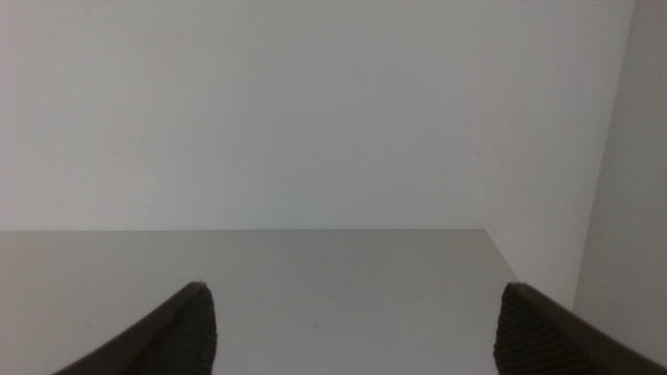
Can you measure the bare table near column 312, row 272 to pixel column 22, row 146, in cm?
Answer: approximately 43.2 cm
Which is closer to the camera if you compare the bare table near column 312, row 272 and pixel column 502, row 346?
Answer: pixel column 502, row 346
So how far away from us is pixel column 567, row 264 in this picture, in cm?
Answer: approximately 71.6 cm
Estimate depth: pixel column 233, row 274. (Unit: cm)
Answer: approximately 57.1 cm
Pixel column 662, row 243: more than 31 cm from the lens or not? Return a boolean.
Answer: true
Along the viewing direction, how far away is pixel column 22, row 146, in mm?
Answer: approximately 642 mm
